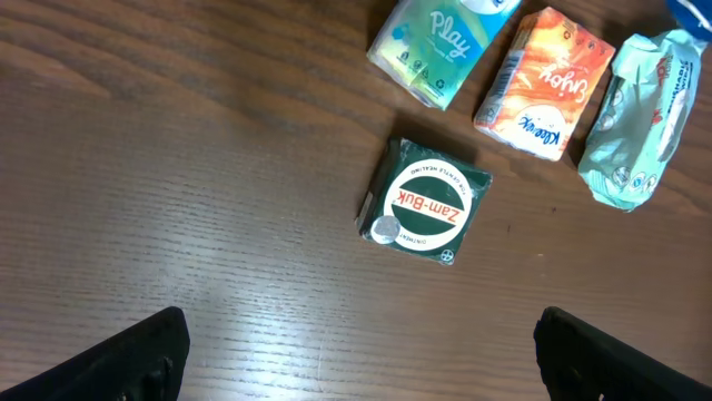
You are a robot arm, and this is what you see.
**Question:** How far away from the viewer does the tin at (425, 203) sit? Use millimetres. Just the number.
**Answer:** 207

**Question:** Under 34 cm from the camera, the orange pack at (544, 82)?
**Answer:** yep

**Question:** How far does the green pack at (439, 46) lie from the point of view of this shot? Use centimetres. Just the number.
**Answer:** 18.3

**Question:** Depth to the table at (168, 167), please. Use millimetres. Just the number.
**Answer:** 197

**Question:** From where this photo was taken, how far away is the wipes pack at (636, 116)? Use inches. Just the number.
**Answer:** 9.2

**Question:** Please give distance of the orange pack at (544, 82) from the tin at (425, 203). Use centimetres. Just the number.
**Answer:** 9.6

